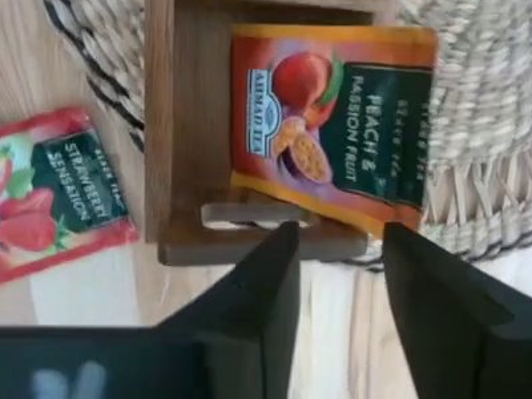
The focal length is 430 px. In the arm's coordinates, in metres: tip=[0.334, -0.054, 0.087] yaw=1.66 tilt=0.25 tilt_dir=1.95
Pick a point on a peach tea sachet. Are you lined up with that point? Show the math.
Peach tea sachet: pixel (333, 128)
Spot straight below the gripper: (300, 180)
Offset right in the picture ≈ 0.009 m
Offset up in the picture ≈ 0.019 m
Picture right, in the arm's axes = (cos(yaw), sin(yaw)) = (cos(1.66), sin(1.66)) = (-0.089, 0.996)
Picture up, in the arm's axes = (-sin(yaw), cos(yaw)) = (-0.996, -0.089)
Move = offset right × picture right + offset up × picture up = 0.009 × (-0.089, 0.996) + 0.019 × (-0.996, -0.089) = (-0.020, 0.007) m
Goal = tip + move = (0.334, -0.054) + (-0.020, 0.007) = (0.314, -0.047) m
Distance to move = √((-0.020)² + 0.007²) = 0.021 m
Lined up (within 0.02 m)? 0.021 ≥ 0.02, so no
